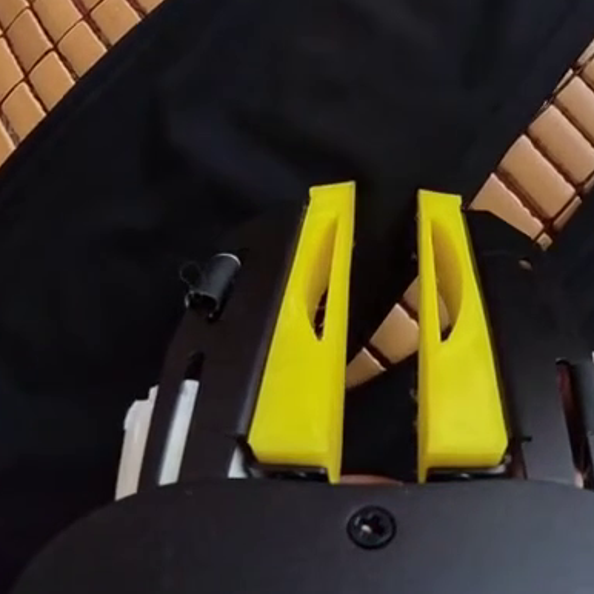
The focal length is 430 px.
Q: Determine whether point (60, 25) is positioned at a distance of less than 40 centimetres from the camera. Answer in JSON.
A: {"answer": true}
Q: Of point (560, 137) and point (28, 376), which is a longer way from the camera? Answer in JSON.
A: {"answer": "point (28, 376)"}
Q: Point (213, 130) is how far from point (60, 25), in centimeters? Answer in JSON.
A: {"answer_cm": 12.5}
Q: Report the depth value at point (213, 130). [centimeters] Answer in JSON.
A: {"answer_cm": 19.6}
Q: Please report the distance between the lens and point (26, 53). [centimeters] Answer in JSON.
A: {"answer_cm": 20.6}
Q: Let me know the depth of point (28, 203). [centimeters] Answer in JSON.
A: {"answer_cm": 21.3}
